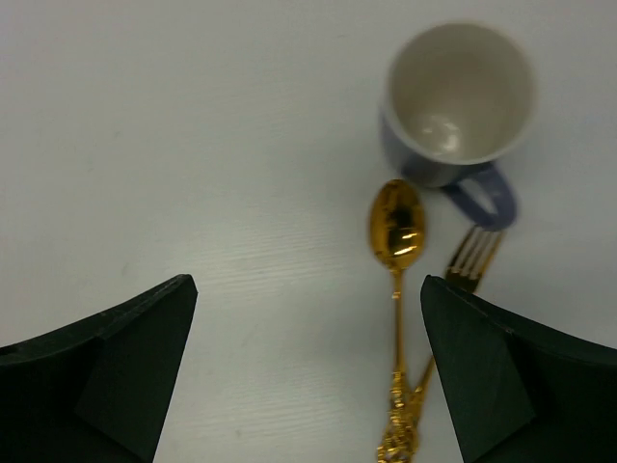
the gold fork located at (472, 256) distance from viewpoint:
28 centimetres
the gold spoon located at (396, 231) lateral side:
right
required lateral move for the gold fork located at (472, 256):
right
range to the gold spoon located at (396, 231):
28 centimetres
